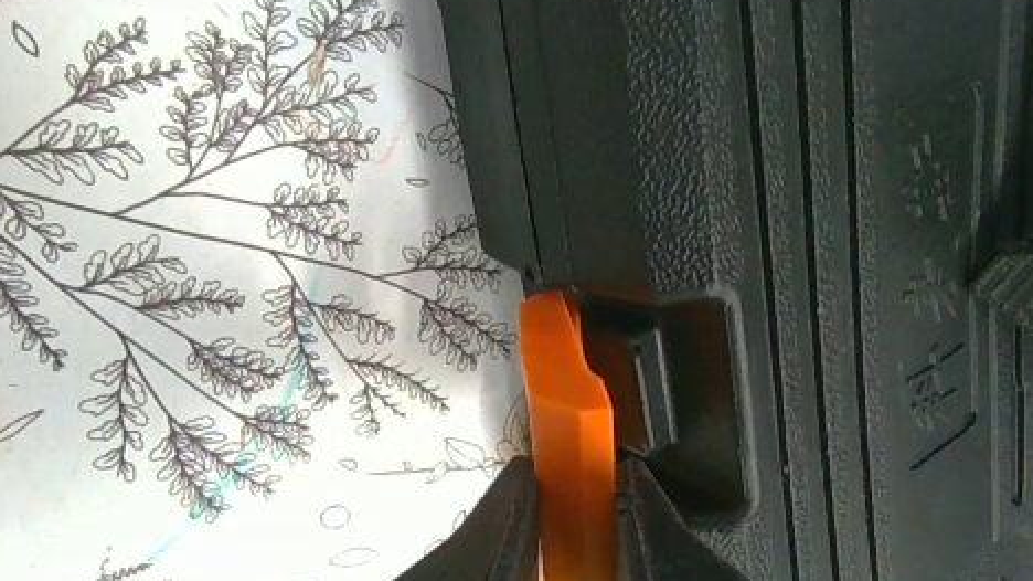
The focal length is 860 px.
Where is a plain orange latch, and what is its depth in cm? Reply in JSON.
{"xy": [570, 400], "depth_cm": 12.9}
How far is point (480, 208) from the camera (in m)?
0.172
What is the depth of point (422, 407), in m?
0.187
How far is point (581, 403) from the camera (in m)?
0.128
